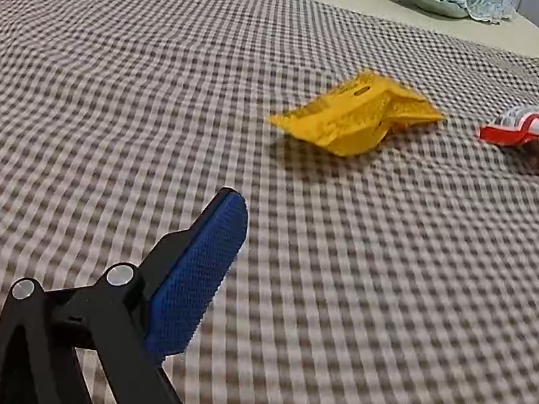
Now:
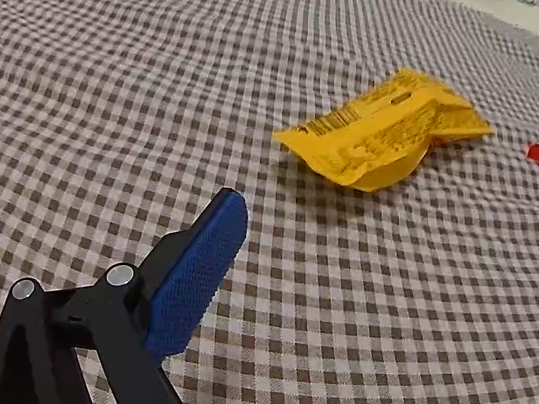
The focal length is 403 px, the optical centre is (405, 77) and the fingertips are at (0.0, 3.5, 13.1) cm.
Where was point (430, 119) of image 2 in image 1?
[386, 103]
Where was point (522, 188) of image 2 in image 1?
[475, 161]
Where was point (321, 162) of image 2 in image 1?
[302, 134]
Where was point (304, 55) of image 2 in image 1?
[283, 71]
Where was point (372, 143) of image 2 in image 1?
[340, 121]
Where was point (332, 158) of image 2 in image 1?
[310, 131]
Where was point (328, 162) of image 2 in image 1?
[308, 134]
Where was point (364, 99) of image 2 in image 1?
[332, 93]
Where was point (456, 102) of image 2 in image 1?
[410, 95]
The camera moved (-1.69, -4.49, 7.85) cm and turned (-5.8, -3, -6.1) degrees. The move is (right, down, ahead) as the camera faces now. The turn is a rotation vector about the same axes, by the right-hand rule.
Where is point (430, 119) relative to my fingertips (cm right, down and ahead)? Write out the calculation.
In image 1: (386, 103)
Lens distortion: small
With the camera's turn undone = (386, 103) rotated by (5.8, 3, 6.1) degrees = (407, 61)
Disparity in y = 61 - 119 = -58 px
Pixels from centre = 61 - 77 = -16 px
Depth = (focal length · move down - pixels from centre · move ahead) / disparity = (403 · (-4.49) - (-16) · 7.85) / (-58) = (-1809.47 - (-125.6)) / (-58) = -1683.87 / (-58) = 29.0 cm
Right of the camera = (x - centre x) · depth / focal length = (430 - 405) · 29.0 / 403 = 1.8 cm
Down from the camera = (y - centre y) · depth / focal length = (119 - 77) · 29.0 / 403 = 3.0 cm
From the fingertips = (right, down, depth) - fingertips = (1.8, 3.0, 29.0) - (0.0, 3.5, 13.1) = (1.8, -0.5, 15.9) cm
Would closing now pinch that exact spot? no
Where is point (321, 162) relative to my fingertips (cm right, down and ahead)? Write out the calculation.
In image 1: (302, 134)
Lens distortion: small
With the camera's turn undone = (302, 134) rotated by (5.8, 3, 6.1) degrees = (322, 83)
Disparity in y = 83 - 162 = -79 px
Pixels from centre = 83 - 77 = 6 px
Depth = (focal length · move down - pixels from centre · move ahead) / disparity = (403 · (-4.49) - 6 · 7.85) / (-79) = (-1809.47 - 47.1) / (-79) = -1856.57 / (-79) = 23.5 cm
Right of the camera ≈ -5.0 cm
Down from the camera ≈ 5.1 cm
From the fingertips = (right, down, depth) - fingertips = (-5.0, 5.1, 23.5) - (0.0, 3.5, 13.1) = (-5.0, 1.6, 10.4) cm
Would closing now pinch that exact spot? no
